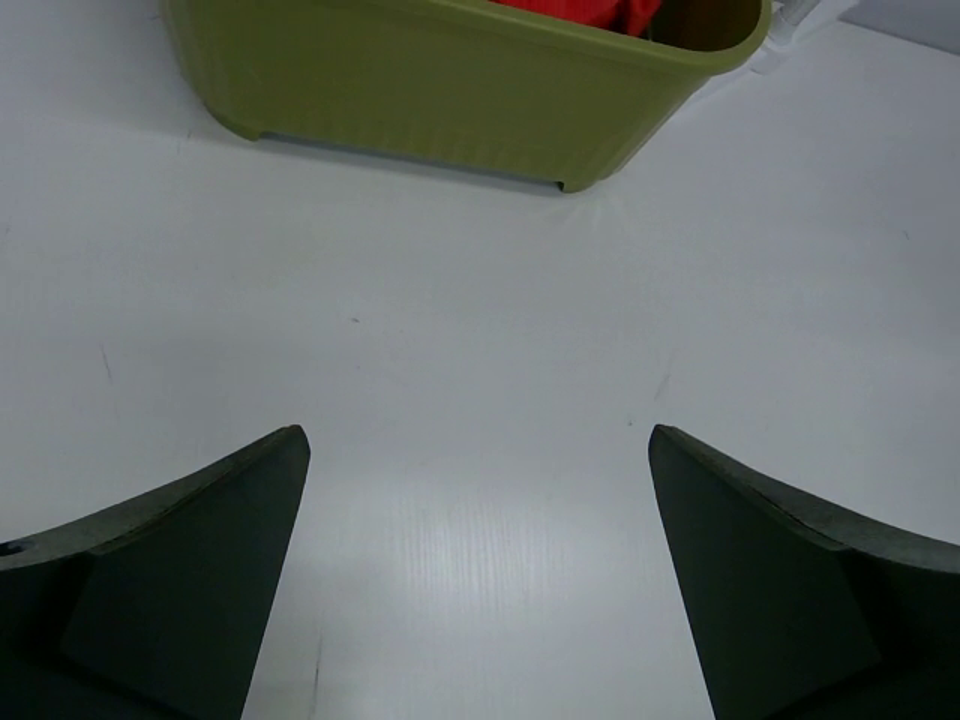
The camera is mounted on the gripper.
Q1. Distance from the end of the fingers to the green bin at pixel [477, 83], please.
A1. about 27.6 centimeters

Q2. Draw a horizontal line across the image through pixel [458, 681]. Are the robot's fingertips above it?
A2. yes

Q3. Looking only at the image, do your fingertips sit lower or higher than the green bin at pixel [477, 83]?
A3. lower

